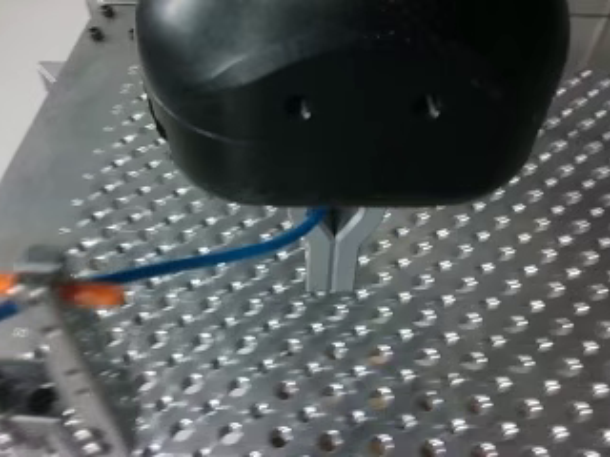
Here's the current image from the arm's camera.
Judging by eye, pixel (18, 37) is 43.0 cm from the camera.
A straight line from pixel (18, 37) to pixel (559, 202) would be 38.9 cm long.
From the lens, pixel (578, 61) is about 39.2 cm away.
The distance from the camera to pixel (569, 332) comes out to 26.2 cm.
The distance of pixel (551, 377) from pixel (340, 398) is about 9.0 cm.
The segment joining pixel (578, 61) and pixel (492, 391) has a length of 25.2 cm.
